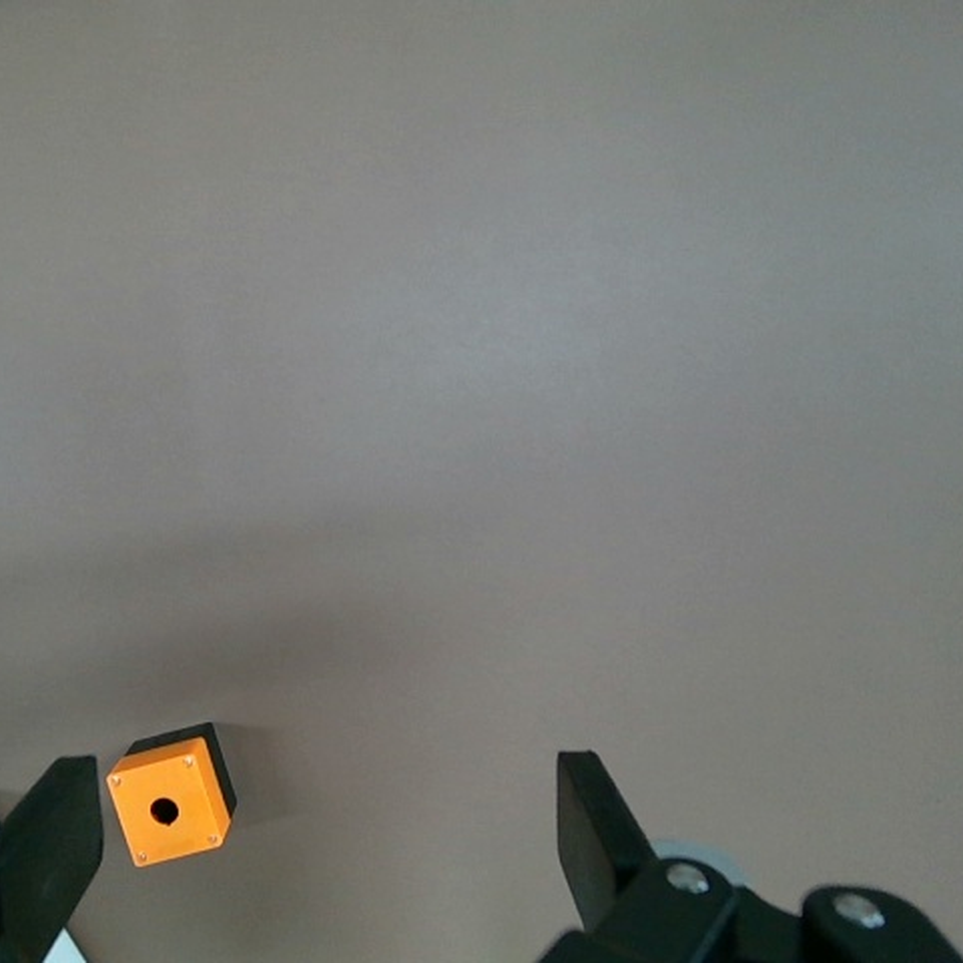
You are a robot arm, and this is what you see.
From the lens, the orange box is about 23 inches away.
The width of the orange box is 3 inches.
